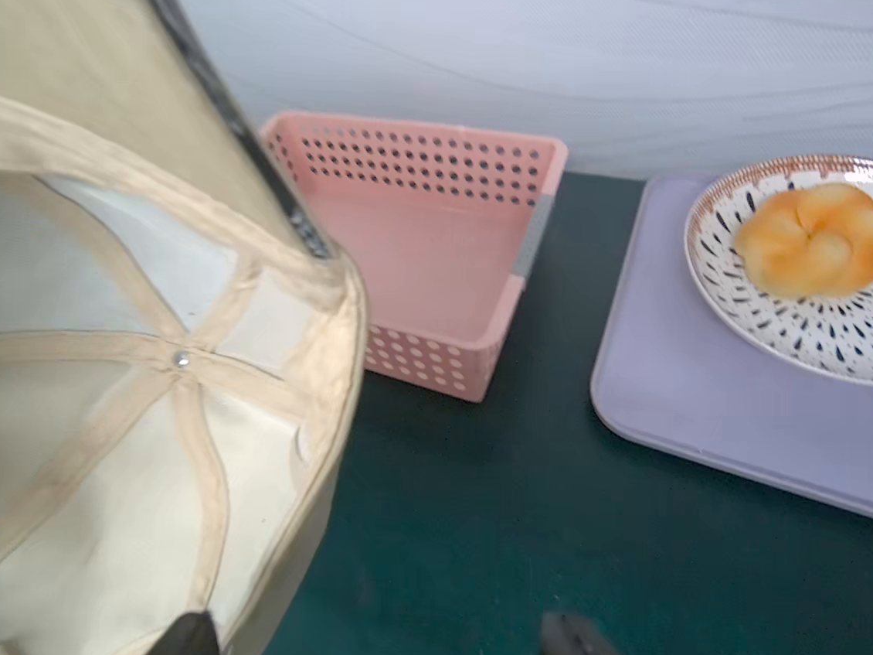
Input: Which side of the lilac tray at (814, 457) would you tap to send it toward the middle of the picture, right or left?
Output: right
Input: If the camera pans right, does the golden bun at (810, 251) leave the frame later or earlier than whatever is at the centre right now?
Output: later
